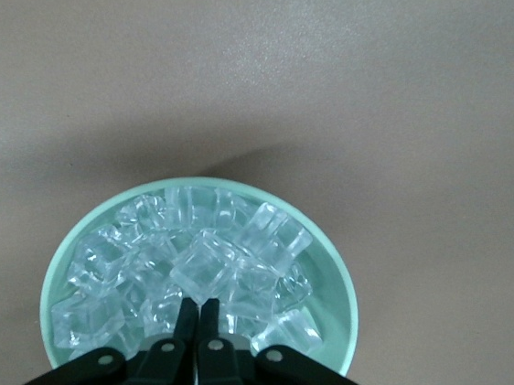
(1) How far away is the ice at (194,280) from the hand's fingertips?
Solution: ~17 millimetres
